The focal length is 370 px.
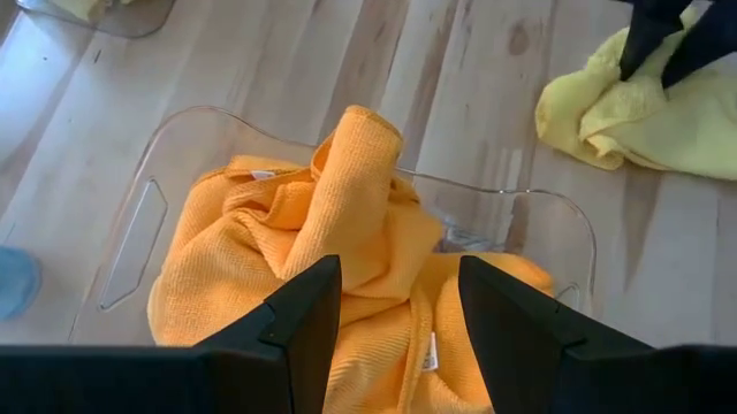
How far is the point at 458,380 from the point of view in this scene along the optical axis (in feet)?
0.717

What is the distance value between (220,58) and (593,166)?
0.350 metres

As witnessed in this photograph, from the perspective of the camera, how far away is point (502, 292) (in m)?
0.080

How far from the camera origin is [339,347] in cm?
20.9

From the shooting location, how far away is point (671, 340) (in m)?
0.303

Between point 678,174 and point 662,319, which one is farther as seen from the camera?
point 678,174

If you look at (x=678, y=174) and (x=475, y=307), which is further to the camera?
(x=678, y=174)

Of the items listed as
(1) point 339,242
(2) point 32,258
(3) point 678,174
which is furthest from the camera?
(3) point 678,174

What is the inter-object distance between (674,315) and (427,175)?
0.236m

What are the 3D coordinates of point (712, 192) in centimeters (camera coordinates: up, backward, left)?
(1.6, -33.1, -30.6)

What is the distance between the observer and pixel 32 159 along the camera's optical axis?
0.311 metres

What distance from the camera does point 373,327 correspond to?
0.726ft

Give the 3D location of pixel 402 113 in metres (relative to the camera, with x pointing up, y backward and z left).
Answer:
(0.087, -0.334, -0.028)

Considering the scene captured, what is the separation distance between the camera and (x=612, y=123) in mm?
307

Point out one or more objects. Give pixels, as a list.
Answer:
- clear basket (150, 207)

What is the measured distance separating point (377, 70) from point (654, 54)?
0.226 metres

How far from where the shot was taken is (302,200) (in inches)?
9.02

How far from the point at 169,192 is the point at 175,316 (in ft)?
0.461
